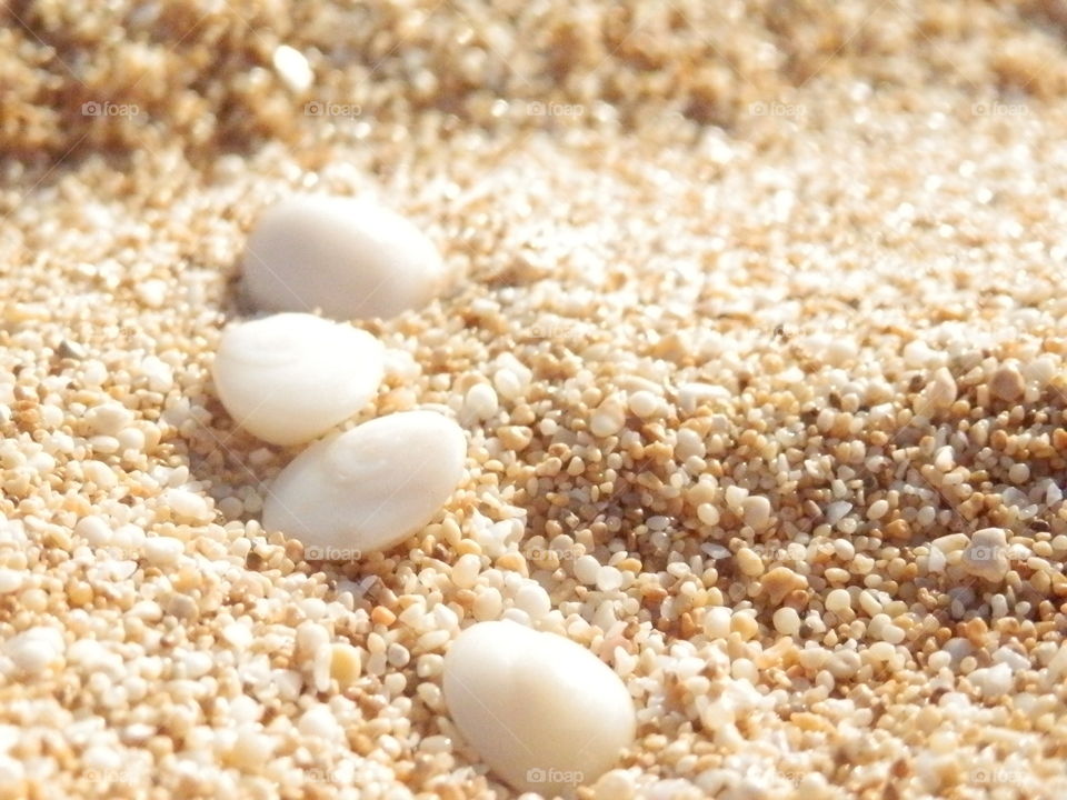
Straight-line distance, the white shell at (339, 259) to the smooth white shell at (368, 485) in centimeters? about 2.1 centimeters
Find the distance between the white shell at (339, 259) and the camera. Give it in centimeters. about 13.6 centimeters
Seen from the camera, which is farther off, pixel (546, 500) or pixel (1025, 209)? pixel (1025, 209)
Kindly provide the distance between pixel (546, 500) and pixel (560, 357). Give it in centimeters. about 1.2 centimeters
